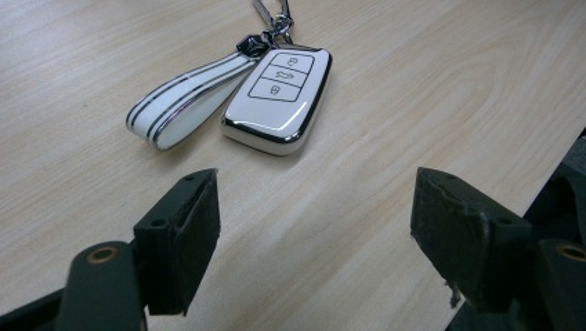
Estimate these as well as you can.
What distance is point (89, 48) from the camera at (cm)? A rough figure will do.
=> approx. 17 cm
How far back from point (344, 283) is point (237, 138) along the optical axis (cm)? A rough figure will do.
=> approx. 2 cm
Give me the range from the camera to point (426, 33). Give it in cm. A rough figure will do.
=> approx. 20 cm
